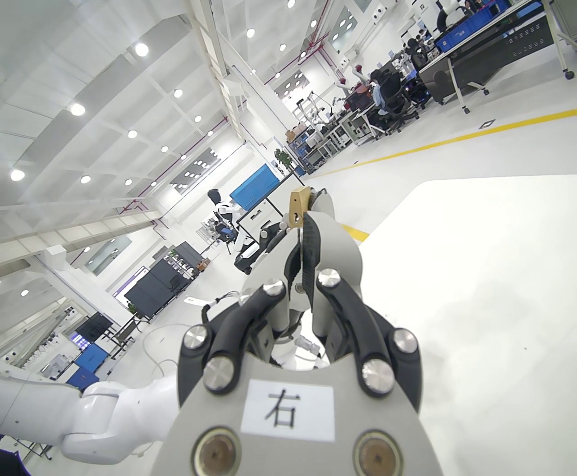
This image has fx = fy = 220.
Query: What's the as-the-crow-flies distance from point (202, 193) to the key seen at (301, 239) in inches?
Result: 285.9 inches
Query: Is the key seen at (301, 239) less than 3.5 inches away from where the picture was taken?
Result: no
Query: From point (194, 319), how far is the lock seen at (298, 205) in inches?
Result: 174.8 inches
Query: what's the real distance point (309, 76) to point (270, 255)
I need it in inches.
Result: 316.6 inches
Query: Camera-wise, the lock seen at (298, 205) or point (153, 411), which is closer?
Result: the lock seen at (298, 205)
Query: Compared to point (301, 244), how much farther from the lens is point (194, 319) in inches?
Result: 146.3 inches
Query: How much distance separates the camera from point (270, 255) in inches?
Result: 4.8 inches
